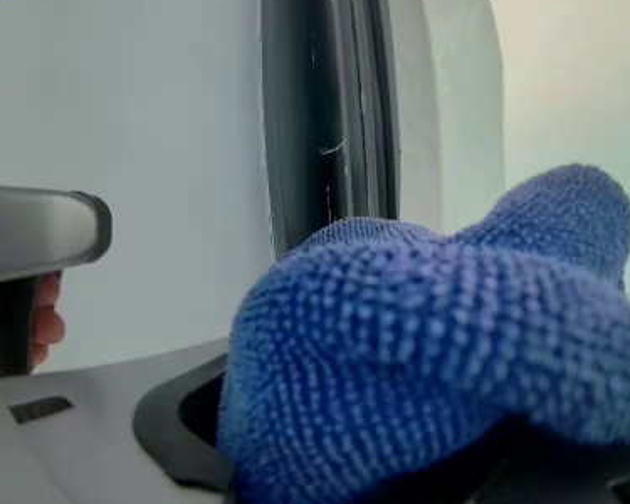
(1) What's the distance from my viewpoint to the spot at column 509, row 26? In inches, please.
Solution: 3.8 in, roughly.
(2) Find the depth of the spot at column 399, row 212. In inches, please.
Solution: The spot at column 399, row 212 sits about 6.7 in away.
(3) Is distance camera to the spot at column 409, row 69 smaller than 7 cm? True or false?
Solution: false
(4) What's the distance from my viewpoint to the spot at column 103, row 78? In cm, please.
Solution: It's roughly 13.2 cm from the lens.
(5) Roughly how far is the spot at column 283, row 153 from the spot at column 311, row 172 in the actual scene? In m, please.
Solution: About 0.025 m, straight-line.
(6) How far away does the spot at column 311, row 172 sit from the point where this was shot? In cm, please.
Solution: Approximately 18.2 cm.
